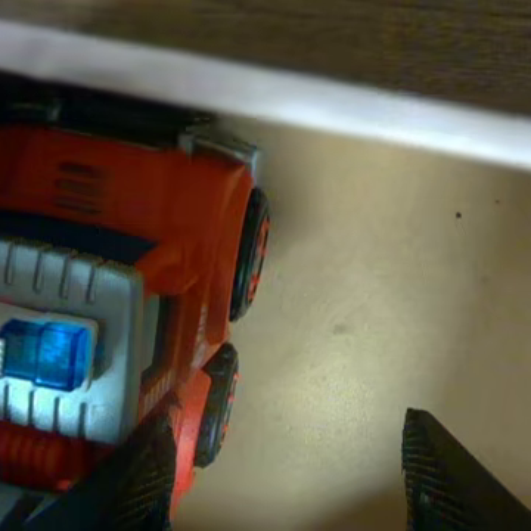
finger alignment to the red toy truck at (x=61, y=295): 3.6 centimeters to the left, 3.3 centimeters up
